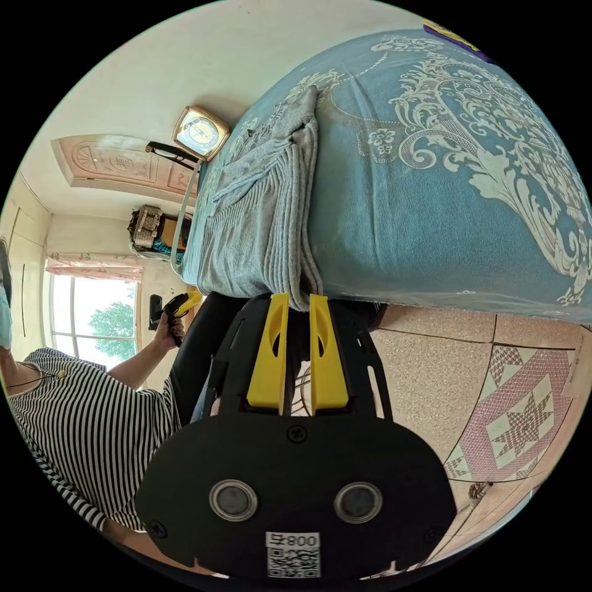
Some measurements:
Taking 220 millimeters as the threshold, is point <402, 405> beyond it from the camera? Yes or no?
Yes.
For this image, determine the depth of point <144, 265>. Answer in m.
About 2.074 meters from the camera.
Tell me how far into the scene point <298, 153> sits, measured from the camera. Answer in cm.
The camera is 20.8 centimeters from point <298, 153>.
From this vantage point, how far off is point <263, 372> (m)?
It's 0.069 meters away.
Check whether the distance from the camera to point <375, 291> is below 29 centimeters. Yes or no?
Yes.
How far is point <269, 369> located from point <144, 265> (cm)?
Best guess: 320.5 centimeters.
